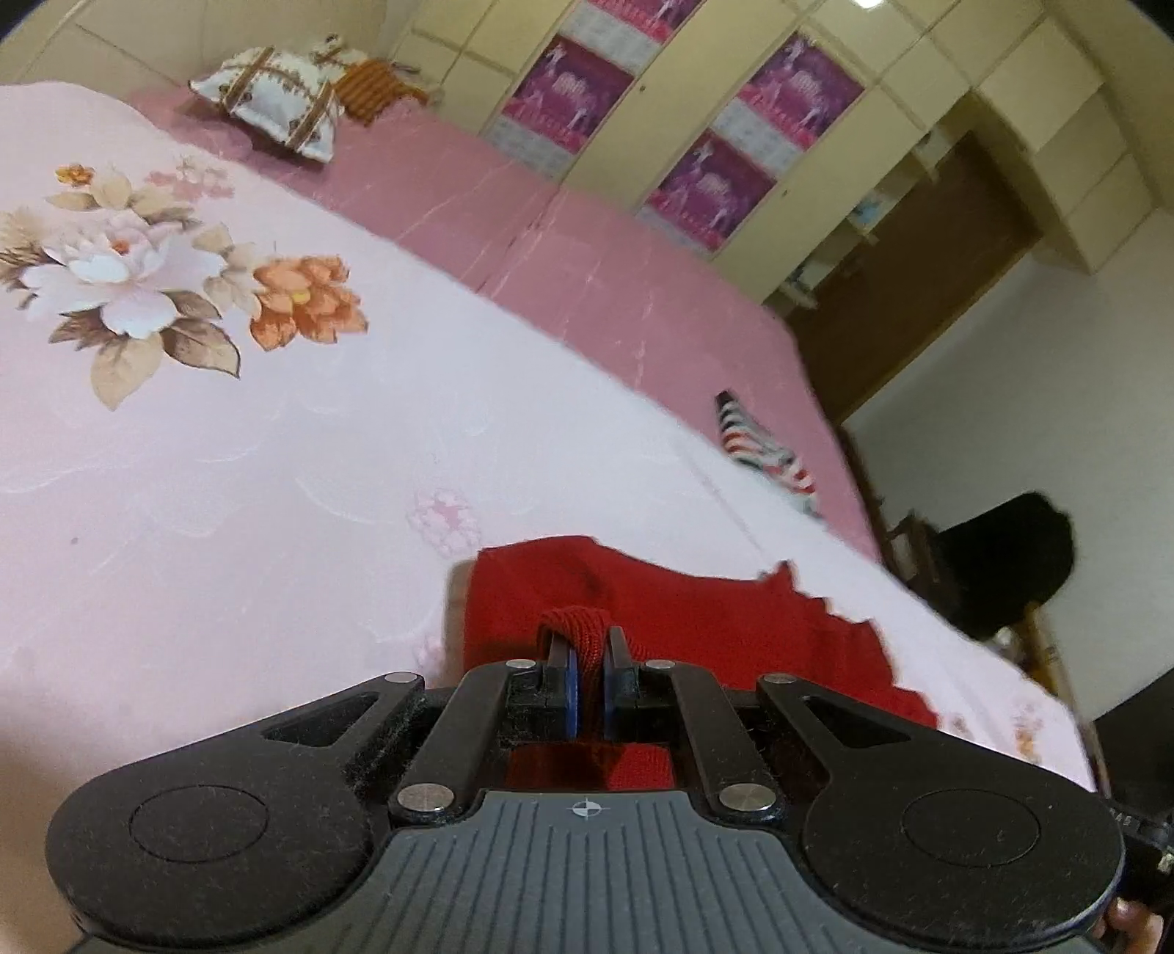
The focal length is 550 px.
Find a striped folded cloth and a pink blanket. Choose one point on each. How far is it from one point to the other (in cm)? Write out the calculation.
Striped folded cloth: at (764, 448), depth ≈ 104.6 cm
Pink blanket: at (588, 243), depth ≈ 120.6 cm
Offset in the image plane ≈ 62.1 cm
Depth offset = 120.6 - 104.6 = 16.0 cm
Straight-line distance = √(offset in the image plane² + depth offset²) = √(62.1² + 16.0²) = 64.1 cm
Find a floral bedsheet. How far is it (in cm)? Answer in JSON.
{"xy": [221, 456], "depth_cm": 17.0}
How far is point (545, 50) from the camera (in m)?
1.688
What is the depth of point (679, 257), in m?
1.624
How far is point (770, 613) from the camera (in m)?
0.292
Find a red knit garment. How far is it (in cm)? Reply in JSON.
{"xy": [683, 617], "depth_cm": 25.4}
